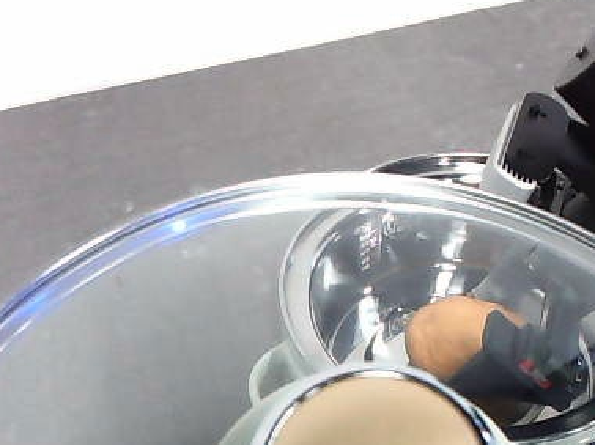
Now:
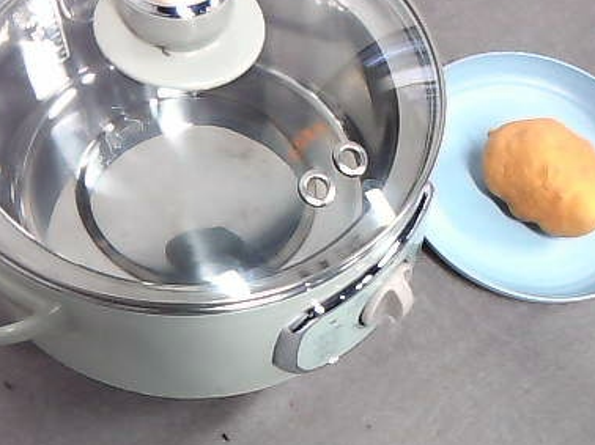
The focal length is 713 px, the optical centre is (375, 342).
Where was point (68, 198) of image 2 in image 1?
[358, 355]
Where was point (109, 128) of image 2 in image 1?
[398, 308]
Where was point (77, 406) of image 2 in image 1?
out of view
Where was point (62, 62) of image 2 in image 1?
[379, 257]
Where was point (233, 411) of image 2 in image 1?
out of view
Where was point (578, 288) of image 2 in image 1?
out of view
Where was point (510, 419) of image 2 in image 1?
out of view
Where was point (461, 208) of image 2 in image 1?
out of view
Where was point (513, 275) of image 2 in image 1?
out of view
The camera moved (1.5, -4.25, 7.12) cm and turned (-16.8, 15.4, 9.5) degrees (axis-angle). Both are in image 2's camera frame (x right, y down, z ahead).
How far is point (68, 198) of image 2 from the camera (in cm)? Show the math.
Same point in image 1: (358, 355)
Lens distortion: small
With the camera's turn undone = (358, 355) rotated by (16.8, -15.4, -9.5) degrees = (139, 156)
Parallax in x = 139 - 68 = 71 px
Pixels from centre = 139 - 375 = -236 px
Depth = (focal length · move right - pixels from centre · move ahead) / parallax = (713 · 1.5 - (-236) · 7.12) / 71 = (1069.5 - (-1680.32)) / 71 = 2749.82 / 71 = 38.7 cm
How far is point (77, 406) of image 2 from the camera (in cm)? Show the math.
Same point in image 1: out of view, so can't triangulate
Estimated depth ≈ 40.8 cm
